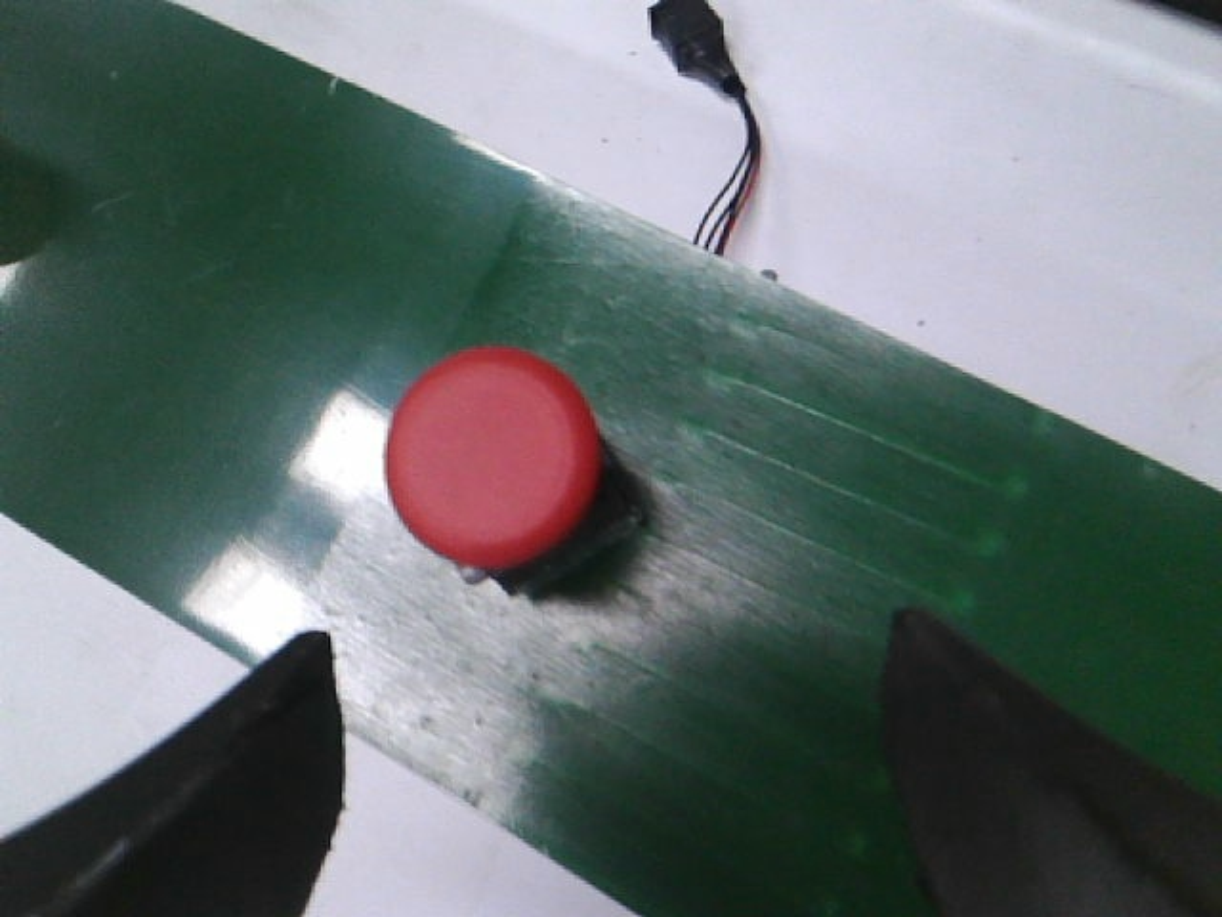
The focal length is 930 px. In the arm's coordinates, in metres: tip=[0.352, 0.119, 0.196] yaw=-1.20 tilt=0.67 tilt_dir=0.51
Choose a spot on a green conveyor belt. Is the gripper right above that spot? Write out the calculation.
Green conveyor belt: at (273, 243)
Spot straight below the gripper: (672, 706)
Error right in the image ≈ -0.099 m
Error up in the image ≈ 0.121 m
Image right, in the arm's axes = (cos(yaw), sin(yaw)) = (cos(-1.20), sin(-1.20)) = (0.362, -0.932)
Image up, in the arm's axes = (-sin(yaw), cos(yaw)) = (0.932, 0.362)
Move = error right × image right + error up × image up = -0.099 × (0.362, -0.932) + 0.121 × (0.932, 0.362) = (0.077, 0.136) m
Goal = tip + move = (0.352, 0.119) + (0.077, 0.136) = (0.429, 0.255) m
Length of the move = √(0.077² + 0.136²) = 0.156 m
Lined up (within 0.02 m)? 0.156 ≥ 0.02, so no
